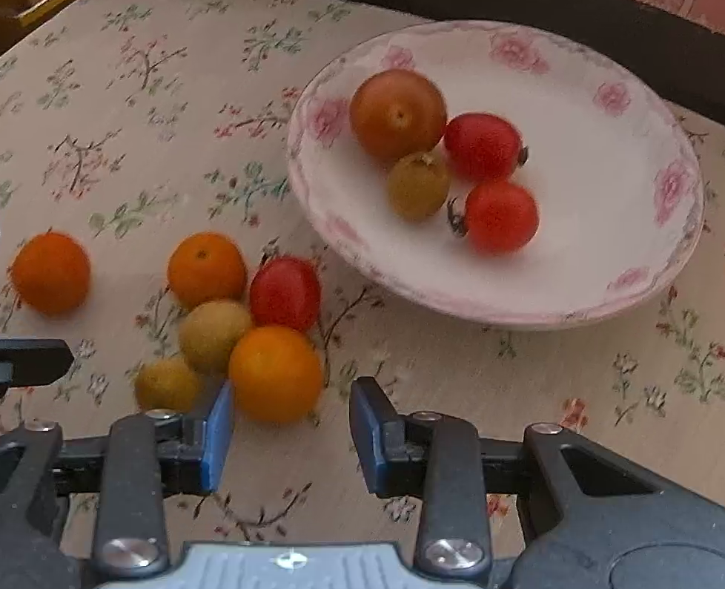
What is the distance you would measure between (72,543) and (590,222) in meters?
0.24

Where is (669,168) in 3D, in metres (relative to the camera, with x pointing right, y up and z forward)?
(0.139, 0.053, 0.215)

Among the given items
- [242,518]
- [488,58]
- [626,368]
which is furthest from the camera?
[488,58]

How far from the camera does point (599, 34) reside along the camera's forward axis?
0.893 feet

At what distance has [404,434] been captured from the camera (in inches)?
4.14

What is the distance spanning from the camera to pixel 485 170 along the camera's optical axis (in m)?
0.23

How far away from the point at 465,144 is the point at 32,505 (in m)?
0.21

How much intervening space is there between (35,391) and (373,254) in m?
0.15

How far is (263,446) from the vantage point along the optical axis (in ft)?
0.61

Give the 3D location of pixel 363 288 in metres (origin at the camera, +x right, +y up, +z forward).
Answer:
(0.000, 0.002, 0.219)

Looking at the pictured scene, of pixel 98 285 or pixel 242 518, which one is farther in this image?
pixel 98 285

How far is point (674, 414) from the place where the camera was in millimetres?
183

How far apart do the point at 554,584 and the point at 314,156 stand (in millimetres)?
199

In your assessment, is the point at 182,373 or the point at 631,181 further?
the point at 631,181

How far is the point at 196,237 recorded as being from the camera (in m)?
0.21

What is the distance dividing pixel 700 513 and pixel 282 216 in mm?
207

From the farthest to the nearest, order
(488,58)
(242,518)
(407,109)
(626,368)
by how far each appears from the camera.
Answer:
(488,58)
(407,109)
(626,368)
(242,518)

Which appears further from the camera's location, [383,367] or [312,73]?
[312,73]

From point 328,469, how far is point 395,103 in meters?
0.14

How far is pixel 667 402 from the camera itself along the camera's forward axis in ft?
0.61

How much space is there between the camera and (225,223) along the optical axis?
0.24 m

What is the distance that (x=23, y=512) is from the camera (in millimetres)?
57

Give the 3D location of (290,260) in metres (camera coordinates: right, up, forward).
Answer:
(-0.026, 0.012, 0.199)
